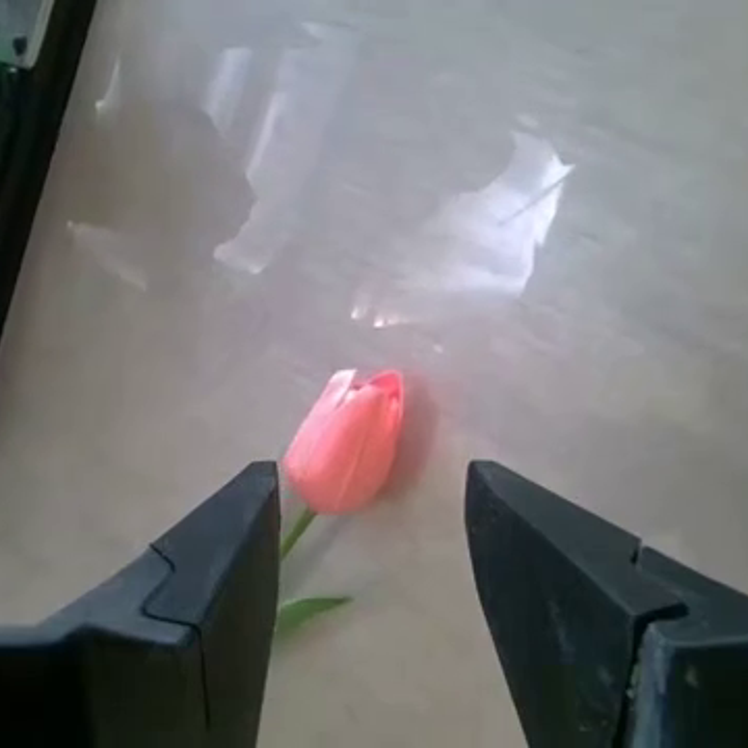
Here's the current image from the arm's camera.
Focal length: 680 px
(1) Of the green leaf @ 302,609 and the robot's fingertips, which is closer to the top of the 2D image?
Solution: the robot's fingertips
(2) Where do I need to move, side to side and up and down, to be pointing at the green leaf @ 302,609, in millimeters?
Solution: 18 mm to the left and 106 mm down
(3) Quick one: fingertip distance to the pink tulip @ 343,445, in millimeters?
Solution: 97 mm
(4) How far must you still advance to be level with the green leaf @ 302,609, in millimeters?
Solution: 98 mm
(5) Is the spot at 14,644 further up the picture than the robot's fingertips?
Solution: no
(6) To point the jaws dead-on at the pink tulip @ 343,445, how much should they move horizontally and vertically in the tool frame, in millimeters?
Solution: 4 mm to the left and 37 mm down
